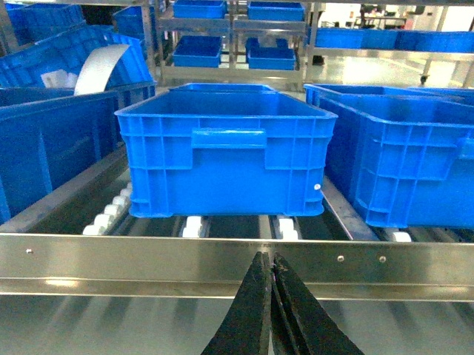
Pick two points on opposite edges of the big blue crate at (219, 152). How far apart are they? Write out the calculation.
Real span ≈ 28.9 cm
Opposite edges: (127, 154), (325, 151)
Apparent span = sqrt((325 - 127)^2 + (154 - 151)^2) = 198 px
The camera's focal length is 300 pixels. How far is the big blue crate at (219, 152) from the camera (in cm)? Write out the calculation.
Distance from the camera = focal length * real span / apparent span = 300 * 28.9 / 198 = 43.8 cm
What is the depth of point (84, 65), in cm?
75.0
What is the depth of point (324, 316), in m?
0.072
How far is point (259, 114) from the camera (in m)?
0.840
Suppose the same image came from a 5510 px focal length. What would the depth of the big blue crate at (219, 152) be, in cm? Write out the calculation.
Distance from the camera = focal length * real span / apparent span = 5510 * 28.9 / 198 = 804.2 cm
